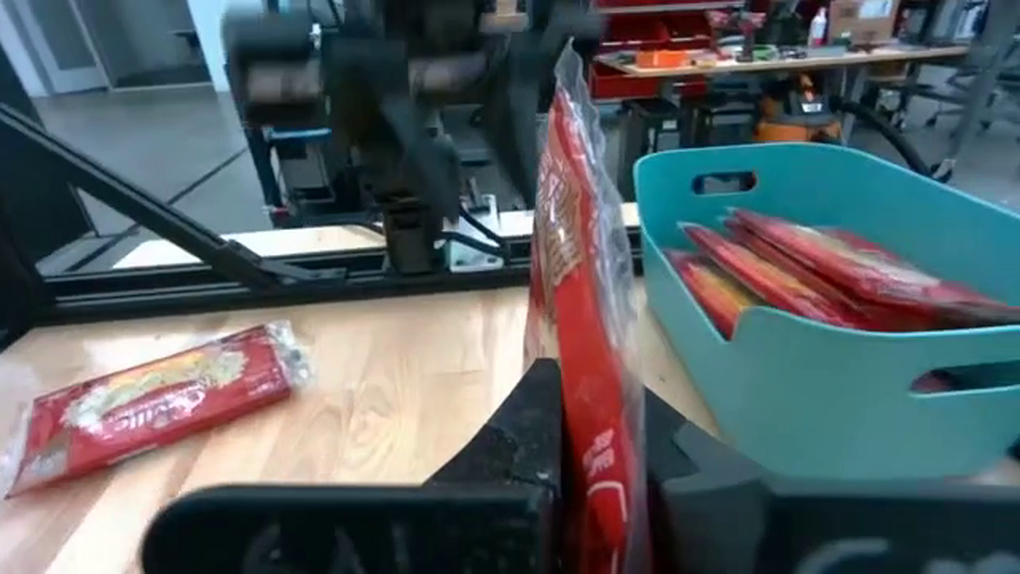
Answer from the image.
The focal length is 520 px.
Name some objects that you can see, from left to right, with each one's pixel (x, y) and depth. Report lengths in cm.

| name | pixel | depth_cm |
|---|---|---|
| wooden workbench | [400, 386] | 37.5 |
| black stool | [644, 120] | 263.1 |
| orange vacuum cleaner | [791, 109] | 259.7 |
| teal plastic basket | [800, 397] | 24.0 |
| wooden workbench | [890, 53] | 266.0 |

